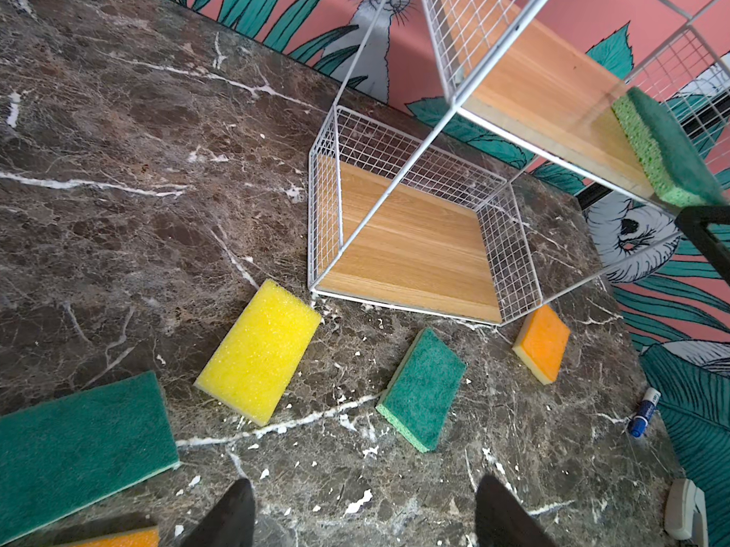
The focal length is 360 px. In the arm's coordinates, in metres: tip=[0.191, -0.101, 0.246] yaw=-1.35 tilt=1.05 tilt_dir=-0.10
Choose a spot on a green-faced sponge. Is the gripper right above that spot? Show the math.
Green-faced sponge: at (53, 457)
Going straight down, the gripper lands at: (210, 502)
Error right in the image ≈ -0.105 m
Error up in the image ≈ 0.025 m
Image right, in the arm's axes = (cos(yaw), sin(yaw)) = (cos(-1.35), sin(-1.35)) = (0.219, -0.976)
Image up, in the arm's axes = (-sin(yaw), cos(yaw)) = (0.976, 0.219)
Move = error right * image right + error up * image up = -0.105 * (0.219, -0.976) + 0.025 * (0.976, 0.219) = (0.001, 0.108) m
Target = tip + move = (0.191, -0.101) + (0.001, 0.108) = (0.192, 0.007) m
Length of the move = sqrt(0.001^2 + 0.108^2) = 0.108 m
Lined up (within 0.02 m)? 0.108 >= 0.02, so no
